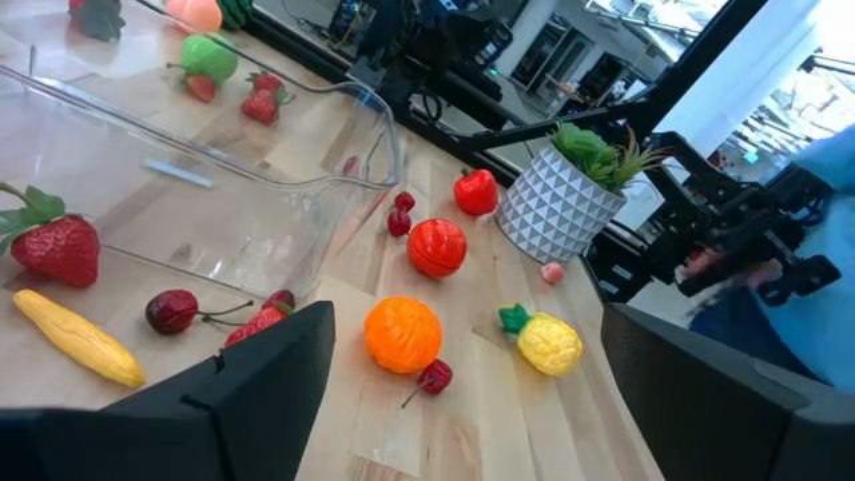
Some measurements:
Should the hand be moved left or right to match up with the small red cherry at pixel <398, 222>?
Hmm, left.
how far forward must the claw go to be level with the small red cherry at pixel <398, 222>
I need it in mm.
About 231 mm, forward only.
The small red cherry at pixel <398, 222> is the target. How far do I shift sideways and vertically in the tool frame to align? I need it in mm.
You'd move 37 mm left and 44 mm down.
